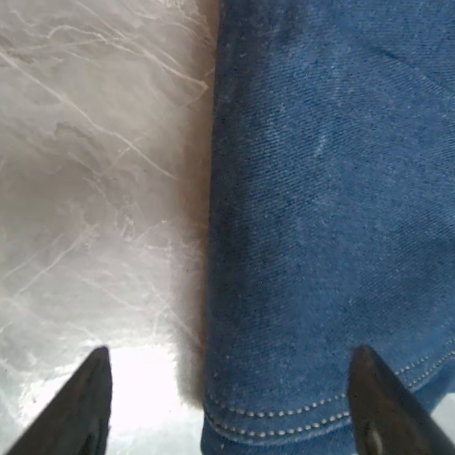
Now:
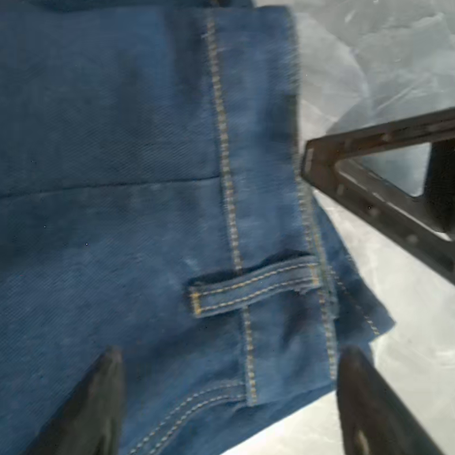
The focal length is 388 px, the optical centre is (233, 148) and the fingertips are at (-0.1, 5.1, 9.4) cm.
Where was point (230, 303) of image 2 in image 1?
out of view
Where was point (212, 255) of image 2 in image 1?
out of view
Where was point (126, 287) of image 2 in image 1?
[428, 203]
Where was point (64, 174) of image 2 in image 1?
[437, 69]
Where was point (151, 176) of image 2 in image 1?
out of view
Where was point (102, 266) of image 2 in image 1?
[421, 172]
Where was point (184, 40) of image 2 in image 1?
out of view
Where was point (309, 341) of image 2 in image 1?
out of view
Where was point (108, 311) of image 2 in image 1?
[411, 217]
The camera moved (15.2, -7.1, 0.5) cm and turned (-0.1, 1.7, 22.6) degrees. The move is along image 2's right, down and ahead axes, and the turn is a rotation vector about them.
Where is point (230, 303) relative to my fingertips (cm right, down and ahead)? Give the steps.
Same point in image 1: out of view, so can't triangulate
Depth by eye ≈ 17.6 cm
Right of the camera ≈ -0.1 cm
Down from the camera ≈ 6.6 cm
Offset = (right, down, depth) − fingertips = (-0.1, 6.6, 17.6) − (-0.1, 5.1, 9.4) = (0.0, 1.5, 8.2) cm
Would closing now pinch that exact spot? no
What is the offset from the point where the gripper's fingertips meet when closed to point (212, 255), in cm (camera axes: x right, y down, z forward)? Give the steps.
Same point in image 1: out of view, so can't triangulate
Depth by eye ≈ 17.9 cm
Right of the camera ≈ -1.0 cm
Down from the camera ≈ 4.6 cm
Offset = (right, down, depth) − fingertips = (-1.0, 4.6, 17.9) − (-0.1, 5.1, 9.4) = (-0.9, -0.5, 8.5) cm
Would closing now pinch that exact spot? no
